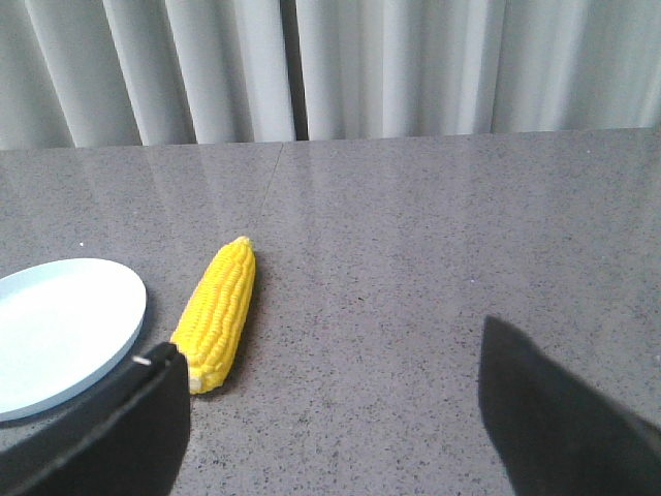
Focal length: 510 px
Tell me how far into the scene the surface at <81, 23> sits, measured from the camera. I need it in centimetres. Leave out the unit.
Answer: 70.9
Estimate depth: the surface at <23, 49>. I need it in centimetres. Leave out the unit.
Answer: 74.2
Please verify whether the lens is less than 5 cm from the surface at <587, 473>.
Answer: No.
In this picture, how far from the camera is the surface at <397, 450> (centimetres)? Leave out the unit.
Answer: 33.9
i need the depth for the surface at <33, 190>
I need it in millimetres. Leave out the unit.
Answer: 686
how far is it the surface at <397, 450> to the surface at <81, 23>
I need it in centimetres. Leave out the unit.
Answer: 69.0
